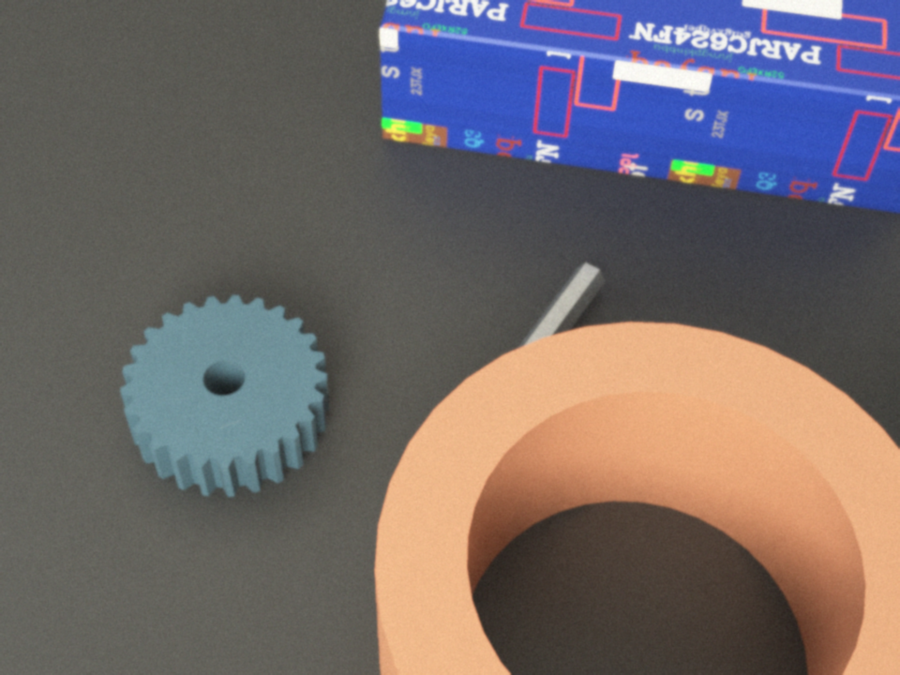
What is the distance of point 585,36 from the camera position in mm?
362

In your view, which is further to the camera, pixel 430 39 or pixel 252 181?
pixel 252 181

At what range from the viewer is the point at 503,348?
0.359m

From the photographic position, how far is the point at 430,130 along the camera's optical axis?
39.1 centimetres

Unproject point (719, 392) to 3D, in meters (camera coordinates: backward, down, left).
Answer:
(-0.296, 0.011, -0.056)

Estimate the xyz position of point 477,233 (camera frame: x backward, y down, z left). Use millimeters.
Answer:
(-379, -27, -7)

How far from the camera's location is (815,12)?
1.207 ft

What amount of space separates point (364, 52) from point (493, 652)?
210 mm

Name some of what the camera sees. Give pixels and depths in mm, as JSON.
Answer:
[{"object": "gear", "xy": [237, 422], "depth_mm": 330}]

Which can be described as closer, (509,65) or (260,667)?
(260,667)

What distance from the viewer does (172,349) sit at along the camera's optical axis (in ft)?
1.117

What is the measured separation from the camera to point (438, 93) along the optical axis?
1.241 feet

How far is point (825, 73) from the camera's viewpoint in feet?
1.168

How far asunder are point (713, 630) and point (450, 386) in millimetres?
86

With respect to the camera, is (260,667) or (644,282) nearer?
(260,667)

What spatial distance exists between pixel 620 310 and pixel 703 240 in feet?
0.108

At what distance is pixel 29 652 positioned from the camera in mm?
312

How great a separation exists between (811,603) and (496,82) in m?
0.153
